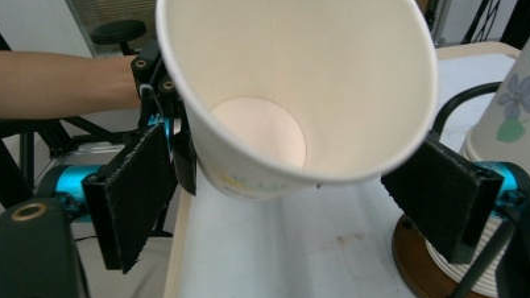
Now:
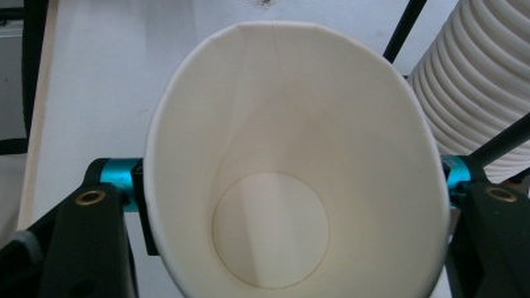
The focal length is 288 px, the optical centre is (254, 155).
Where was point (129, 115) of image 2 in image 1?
[240, 222]
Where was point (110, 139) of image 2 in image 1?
[227, 237]
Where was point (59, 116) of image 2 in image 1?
[197, 220]
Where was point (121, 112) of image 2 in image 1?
[235, 220]
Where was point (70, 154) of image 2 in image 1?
[203, 246]
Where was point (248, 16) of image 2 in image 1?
hidden
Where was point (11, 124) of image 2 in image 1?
hidden
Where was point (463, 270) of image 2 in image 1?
on the gripper
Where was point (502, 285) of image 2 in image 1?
on the gripper
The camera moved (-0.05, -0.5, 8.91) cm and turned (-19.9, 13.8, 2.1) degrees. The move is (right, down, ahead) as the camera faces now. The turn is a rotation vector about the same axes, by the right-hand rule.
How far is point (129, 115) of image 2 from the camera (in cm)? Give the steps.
In image 1: (240, 222)
Lens distortion: small
Without the rotation = (240, 222) rotated by (19.9, -13.8, -2.1) degrees = (169, 123)
Shift in x = 169 - 129 = 40 px
Pixels from centre = 169 - 254 = -85 px
Depth = (focal length * move right - pixels from centre * move ahead) / shift = (288 * (-0.05) - (-85) * 8.91) / 40 = (-14.4 - (-757.35)) / 40 = 742.95 / 40 = 18.6 cm
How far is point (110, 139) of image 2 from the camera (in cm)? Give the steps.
In image 1: (227, 237)
Lens distortion: small
Without the rotation = (227, 237) rotated by (19.9, -13.8, -2.1) degrees = (157, 138)
Shift in x = 157 - 110 = 47 px
Pixels from centre = 157 - 254 = -97 px
Depth = (focal length * move right - pixels from centre * move ahead) / shift = (288 * (-0.05) - (-97) * 8.91) / 47 = (-14.4 - (-864.27)) / 47 = 849.87 / 47 = 18.1 cm
